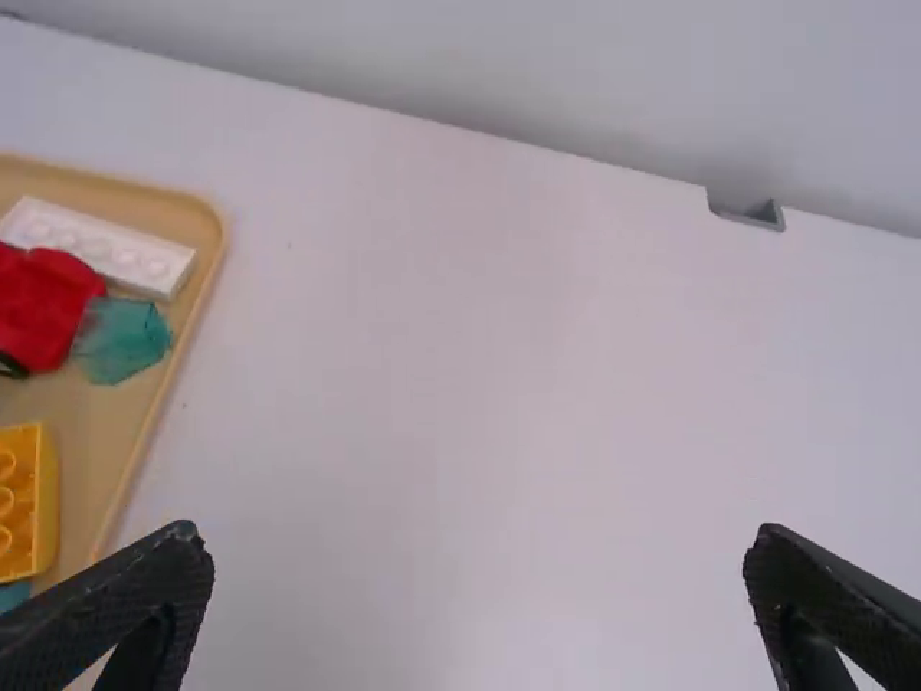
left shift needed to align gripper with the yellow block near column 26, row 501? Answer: Yes
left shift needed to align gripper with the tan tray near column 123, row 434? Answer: Yes
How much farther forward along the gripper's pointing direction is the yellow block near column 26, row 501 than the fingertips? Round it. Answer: The forward offset of the yellow block near column 26, row 501 from the gripper's fingertips along the tool axis is 11 cm.
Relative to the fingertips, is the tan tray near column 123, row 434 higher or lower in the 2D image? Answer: The tan tray near column 123, row 434 is higher in the 2D image.
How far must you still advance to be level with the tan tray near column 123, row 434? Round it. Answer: The forward distance from the fingertips along the gripper's axis to the tan tray near column 123, row 434 is 15 cm.
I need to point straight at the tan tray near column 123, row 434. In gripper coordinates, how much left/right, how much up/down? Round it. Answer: Aligning the claw with the tan tray near column 123, row 434 in the end effector's frame takes 17 cm left and 8 cm down.
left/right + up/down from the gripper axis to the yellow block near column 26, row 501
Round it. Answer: The in-plane displacement from the gripper axis to the yellow block near column 26, row 501 amounts to 18 cm left and 8 cm down.
